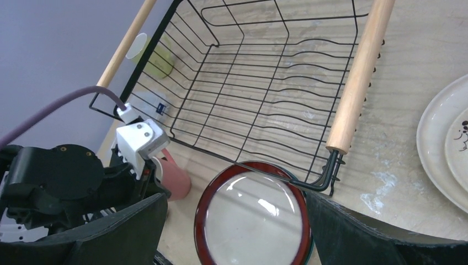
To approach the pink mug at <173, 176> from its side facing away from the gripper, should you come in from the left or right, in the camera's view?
left
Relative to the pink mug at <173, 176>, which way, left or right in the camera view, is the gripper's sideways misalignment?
right
